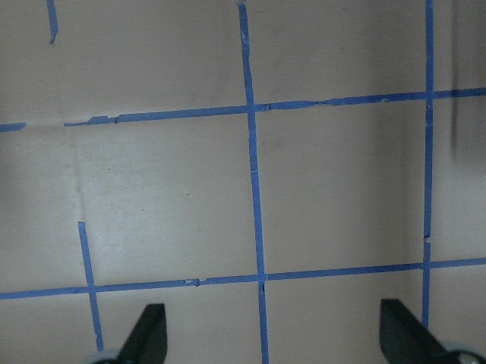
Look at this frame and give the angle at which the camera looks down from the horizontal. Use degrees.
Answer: 80
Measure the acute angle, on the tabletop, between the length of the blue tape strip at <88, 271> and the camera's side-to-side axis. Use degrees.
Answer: 86
